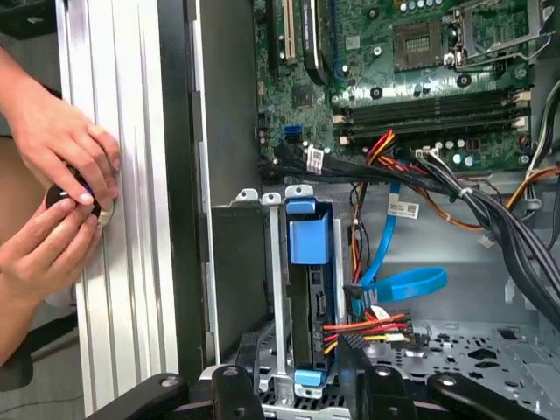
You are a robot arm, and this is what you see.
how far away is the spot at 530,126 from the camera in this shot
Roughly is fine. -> 29 centimeters
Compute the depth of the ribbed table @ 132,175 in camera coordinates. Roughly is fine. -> 44 centimeters
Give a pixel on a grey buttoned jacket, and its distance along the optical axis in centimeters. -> not in frame
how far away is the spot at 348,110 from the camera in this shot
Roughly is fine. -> 32 centimeters
